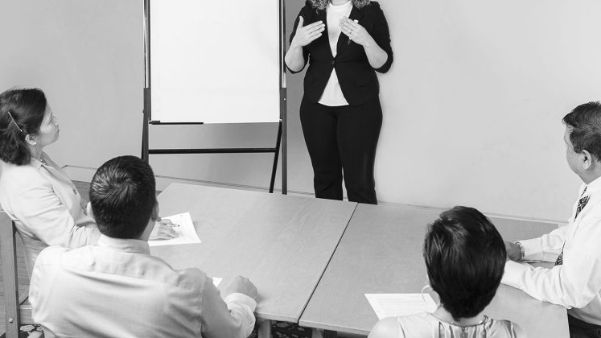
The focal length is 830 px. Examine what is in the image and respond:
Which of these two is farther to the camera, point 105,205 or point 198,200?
point 198,200

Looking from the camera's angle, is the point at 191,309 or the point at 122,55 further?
the point at 122,55

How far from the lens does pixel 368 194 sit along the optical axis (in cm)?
450

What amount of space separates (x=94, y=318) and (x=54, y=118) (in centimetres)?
121

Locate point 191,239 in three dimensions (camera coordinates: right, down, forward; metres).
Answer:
(-0.39, 0.25, 2.95)

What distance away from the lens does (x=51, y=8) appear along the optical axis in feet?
16.7

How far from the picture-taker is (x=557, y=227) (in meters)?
3.01

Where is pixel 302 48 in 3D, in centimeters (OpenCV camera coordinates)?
(1, -61, 419)

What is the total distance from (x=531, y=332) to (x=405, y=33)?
2635 millimetres

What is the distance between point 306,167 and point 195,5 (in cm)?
129

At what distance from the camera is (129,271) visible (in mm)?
2098

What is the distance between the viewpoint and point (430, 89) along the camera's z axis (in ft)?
15.5

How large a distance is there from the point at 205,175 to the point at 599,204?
3.13 metres

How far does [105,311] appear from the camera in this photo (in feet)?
6.86

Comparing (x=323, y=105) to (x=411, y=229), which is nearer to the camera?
(x=411, y=229)

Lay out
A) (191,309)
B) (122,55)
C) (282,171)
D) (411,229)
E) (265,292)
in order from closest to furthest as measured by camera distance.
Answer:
1. (191,309)
2. (265,292)
3. (411,229)
4. (282,171)
5. (122,55)

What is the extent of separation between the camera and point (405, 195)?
16.4 ft

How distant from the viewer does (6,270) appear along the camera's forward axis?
8.94 ft

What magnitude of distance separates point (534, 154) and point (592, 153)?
2126mm

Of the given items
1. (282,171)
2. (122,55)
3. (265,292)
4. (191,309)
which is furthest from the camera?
(122,55)

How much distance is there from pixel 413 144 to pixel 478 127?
1.28 ft

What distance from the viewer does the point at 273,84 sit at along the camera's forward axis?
436cm

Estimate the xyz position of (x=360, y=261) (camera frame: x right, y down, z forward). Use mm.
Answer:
(206, 315, 2819)
